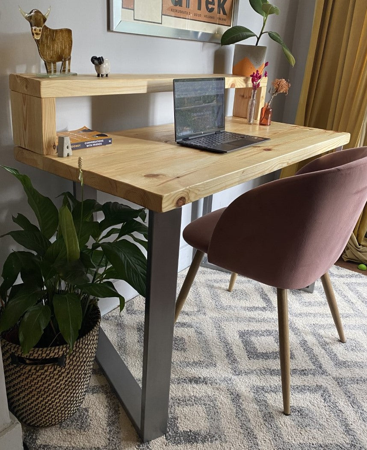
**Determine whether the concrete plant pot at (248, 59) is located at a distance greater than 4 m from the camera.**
no

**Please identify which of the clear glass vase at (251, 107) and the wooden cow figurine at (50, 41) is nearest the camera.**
The wooden cow figurine is closer to the camera.

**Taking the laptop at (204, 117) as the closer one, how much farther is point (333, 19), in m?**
0.76 m behind.

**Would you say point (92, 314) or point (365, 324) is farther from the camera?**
I'd go with point (365, 324).

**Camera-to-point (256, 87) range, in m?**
About 2.94 m.

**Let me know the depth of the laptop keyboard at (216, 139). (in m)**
2.57 m from the camera.

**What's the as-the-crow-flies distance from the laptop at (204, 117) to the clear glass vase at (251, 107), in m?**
That's roughly 0.45 m.

